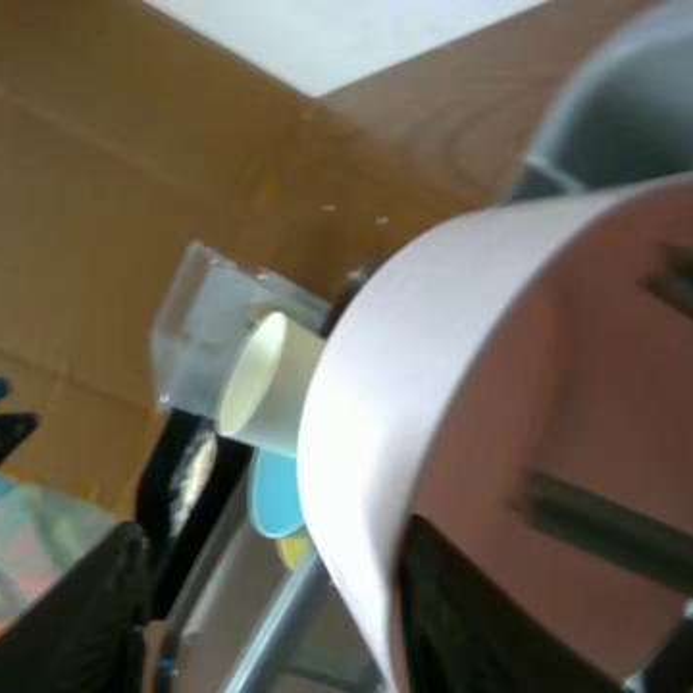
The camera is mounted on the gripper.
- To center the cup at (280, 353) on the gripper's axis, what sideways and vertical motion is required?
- Right 0.9 centimeters / down 6.3 centimeters.
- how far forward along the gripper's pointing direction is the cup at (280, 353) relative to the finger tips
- 21.1 centimeters.
